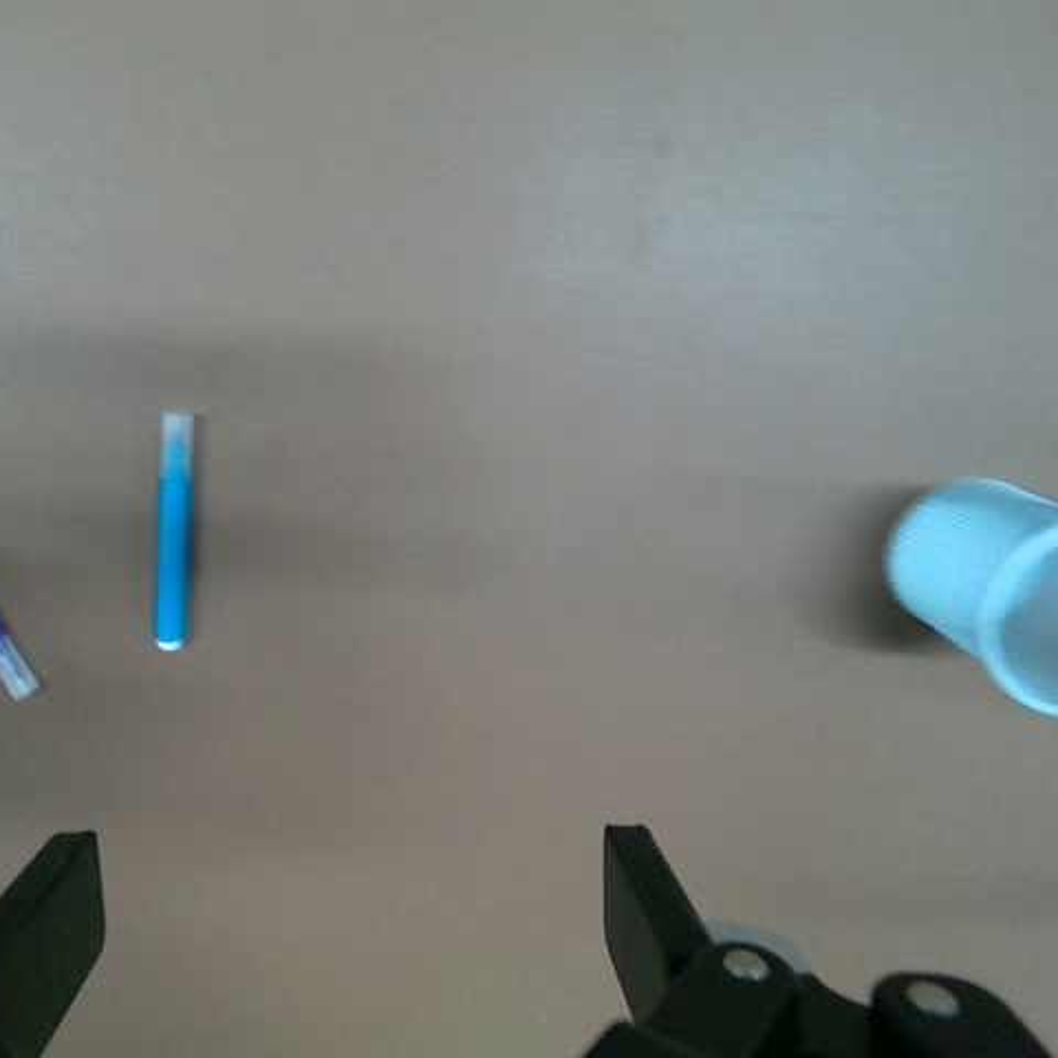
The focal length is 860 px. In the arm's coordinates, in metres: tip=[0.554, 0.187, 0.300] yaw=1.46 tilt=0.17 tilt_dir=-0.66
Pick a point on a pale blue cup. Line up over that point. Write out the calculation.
Pale blue cup: at (1001, 567)
Going straight down, the gripper lands at: (433, 499)
Offset right in the image ≈ 0.243 m
Offset up in the image ≈ -0.009 m
Image right, in the arm's axes = (cos(yaw), sin(yaw)) = (cos(1.46), sin(1.46)) = (0.111, 0.994)
Image up, in the arm's axes = (-sin(yaw), cos(yaw)) = (-0.994, 0.111)
Move = offset right × image right + offset up × image up = 0.243 × (0.111, 0.994) + (-0.009) × (-0.994, 0.111) = (0.036, 0.241) m
Target = tip + move = (0.554, 0.187) + (0.036, 0.241) = (0.590, 0.428) m
Distance to move = √(0.036² + 0.241²) = 0.244 m
Lined up already (within 0.02 m)? 0.244 ≥ 0.02, so no
